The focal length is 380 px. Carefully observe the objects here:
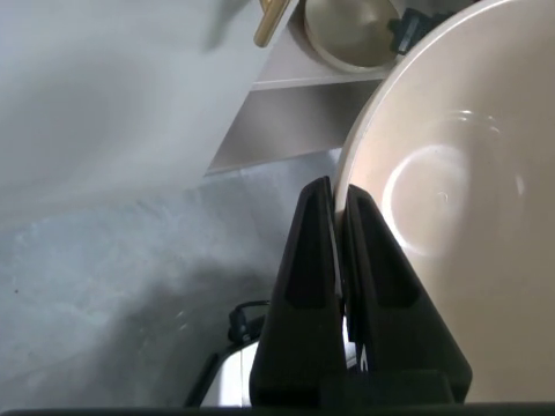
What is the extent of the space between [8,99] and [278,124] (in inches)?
18.97

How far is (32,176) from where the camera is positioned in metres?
0.43

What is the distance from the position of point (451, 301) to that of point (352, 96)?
2.309 ft

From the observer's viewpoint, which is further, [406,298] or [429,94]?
[429,94]

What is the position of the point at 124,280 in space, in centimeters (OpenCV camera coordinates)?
(-27.8, 13.2, 70.6)

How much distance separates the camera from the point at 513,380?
5.41 inches

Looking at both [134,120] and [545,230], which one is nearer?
[545,230]

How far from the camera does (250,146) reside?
69.5 centimetres

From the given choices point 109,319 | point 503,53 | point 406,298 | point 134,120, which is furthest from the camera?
point 109,319

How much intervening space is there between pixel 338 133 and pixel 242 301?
1.318 feet

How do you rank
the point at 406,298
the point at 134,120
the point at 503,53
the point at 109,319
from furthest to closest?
the point at 109,319 → the point at 134,120 → the point at 503,53 → the point at 406,298

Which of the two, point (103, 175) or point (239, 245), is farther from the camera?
point (239, 245)

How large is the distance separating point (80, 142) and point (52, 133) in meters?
0.03

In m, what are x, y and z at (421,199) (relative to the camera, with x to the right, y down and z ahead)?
(0.064, -0.004, 0.163)

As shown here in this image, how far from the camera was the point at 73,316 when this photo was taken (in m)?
0.67

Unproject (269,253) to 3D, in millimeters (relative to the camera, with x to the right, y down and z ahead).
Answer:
(-15, 99, 820)

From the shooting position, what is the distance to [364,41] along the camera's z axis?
506mm

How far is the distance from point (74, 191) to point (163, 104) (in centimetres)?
21.9

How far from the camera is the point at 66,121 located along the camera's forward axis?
13.60 inches

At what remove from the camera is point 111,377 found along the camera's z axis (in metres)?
0.68

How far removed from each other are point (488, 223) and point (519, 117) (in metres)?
0.05

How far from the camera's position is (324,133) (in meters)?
0.76

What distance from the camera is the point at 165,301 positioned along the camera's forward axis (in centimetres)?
72.9
